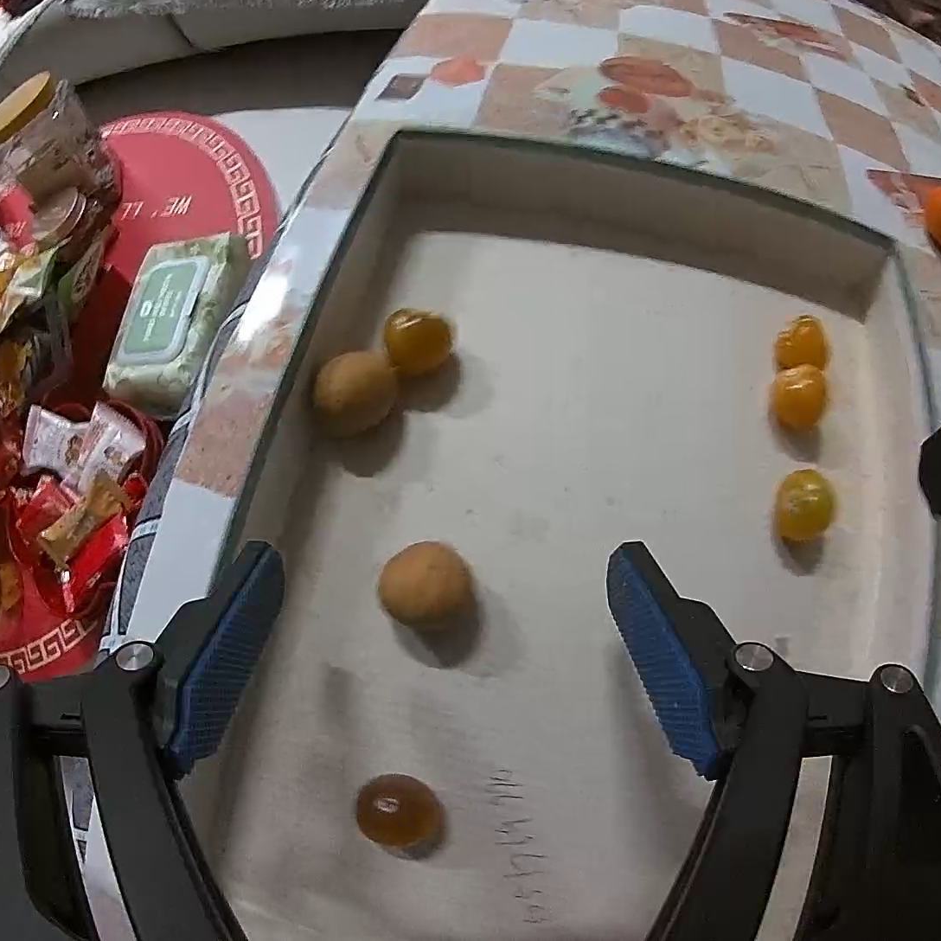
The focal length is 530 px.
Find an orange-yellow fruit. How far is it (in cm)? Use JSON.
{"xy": [419, 341], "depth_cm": 16.5}
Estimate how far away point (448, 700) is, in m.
0.14
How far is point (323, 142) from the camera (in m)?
1.01
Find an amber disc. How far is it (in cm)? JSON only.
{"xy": [399, 812], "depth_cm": 10.8}
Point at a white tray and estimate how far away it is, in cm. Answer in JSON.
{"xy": [613, 181], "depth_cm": 18.1}
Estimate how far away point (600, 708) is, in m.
0.13
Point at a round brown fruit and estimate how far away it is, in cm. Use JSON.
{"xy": [425, 585], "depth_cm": 13.1}
